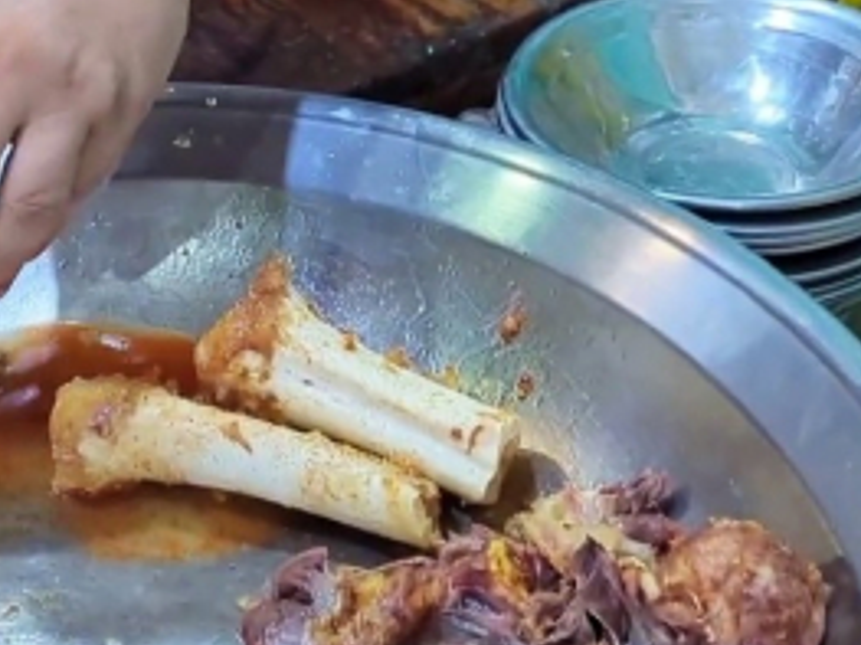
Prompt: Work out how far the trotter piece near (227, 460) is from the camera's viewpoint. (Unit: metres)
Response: About 1.180 m.

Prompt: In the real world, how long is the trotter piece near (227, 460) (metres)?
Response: 0.156 m or so.

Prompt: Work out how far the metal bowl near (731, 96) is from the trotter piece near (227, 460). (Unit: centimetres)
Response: Looks like 39.5 cm.

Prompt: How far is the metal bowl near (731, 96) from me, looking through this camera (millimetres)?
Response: 1457 mm.

